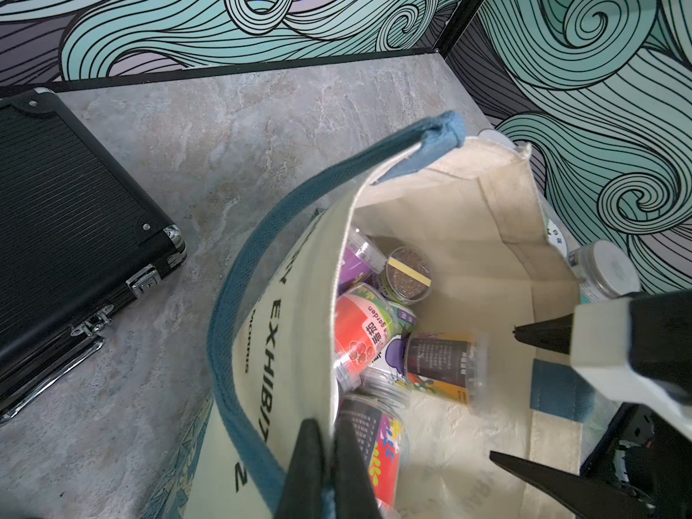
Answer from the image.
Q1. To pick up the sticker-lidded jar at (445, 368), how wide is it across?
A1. I'd estimate 0.070m.

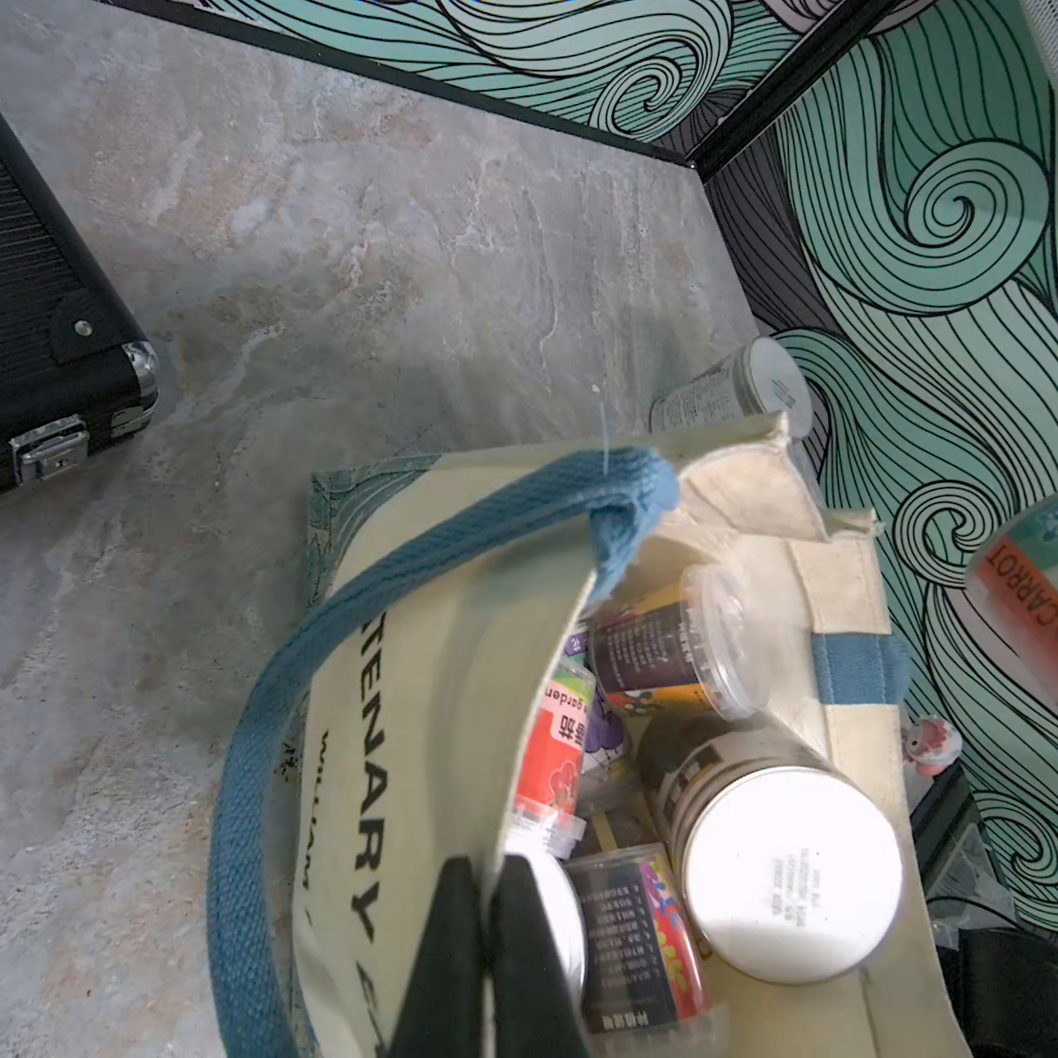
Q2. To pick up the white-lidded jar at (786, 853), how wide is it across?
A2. I'd estimate 0.078m.

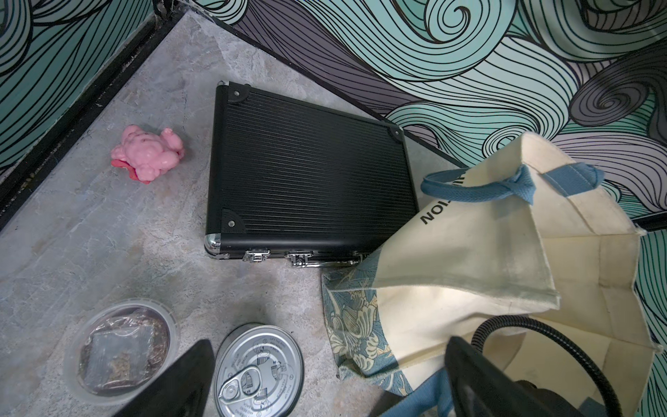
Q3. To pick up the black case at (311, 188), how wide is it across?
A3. I'd estimate 0.284m.

